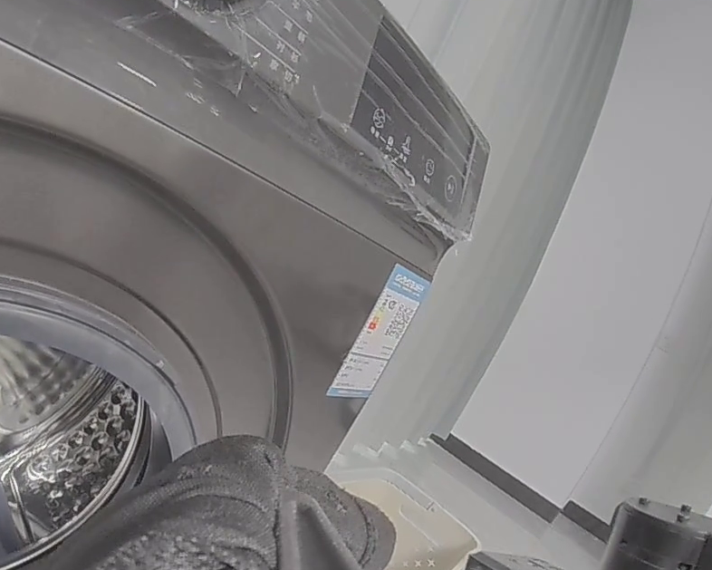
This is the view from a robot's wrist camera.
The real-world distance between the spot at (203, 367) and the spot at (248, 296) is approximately 2.0 inches.
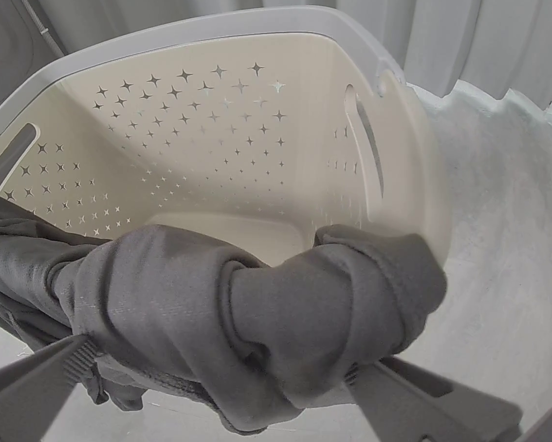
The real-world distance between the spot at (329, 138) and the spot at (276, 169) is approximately 4.6 inches.
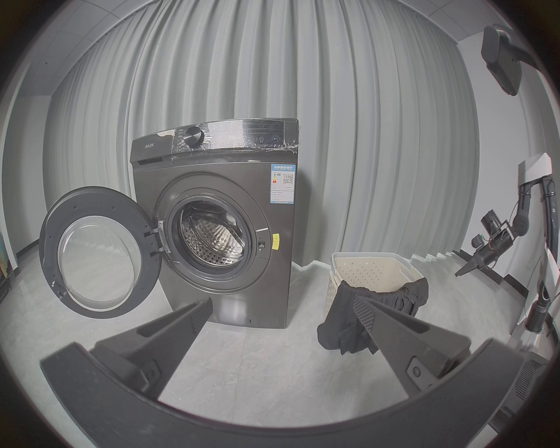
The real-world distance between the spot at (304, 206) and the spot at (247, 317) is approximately 28.6 inches.
